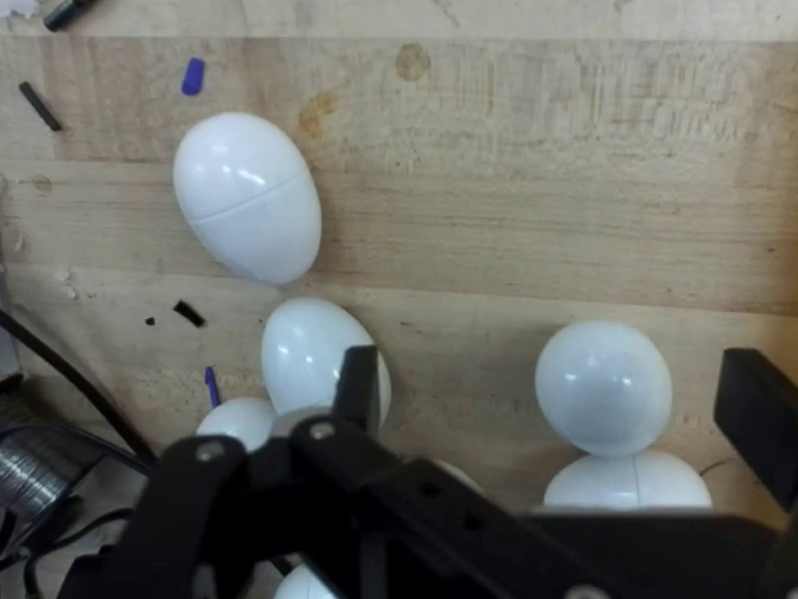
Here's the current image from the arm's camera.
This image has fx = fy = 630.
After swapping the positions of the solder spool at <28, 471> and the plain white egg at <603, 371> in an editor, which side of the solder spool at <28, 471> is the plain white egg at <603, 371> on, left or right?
left

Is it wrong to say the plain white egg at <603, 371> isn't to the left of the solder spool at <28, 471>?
no

